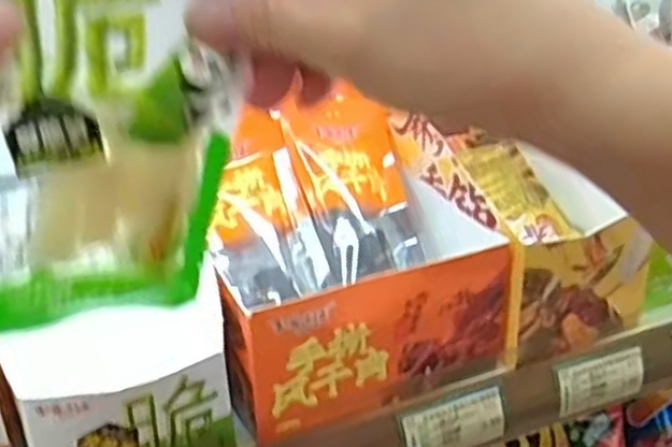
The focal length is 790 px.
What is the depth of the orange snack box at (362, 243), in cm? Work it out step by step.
Endpoints: (340, 84), (340, 421)
True span ≈ 18.6 cm
Apparent span = 421 - 84 = 337 px
Distance = focal length × true span / apparent span = 790 × 18.6 / 337 = 43.6 cm
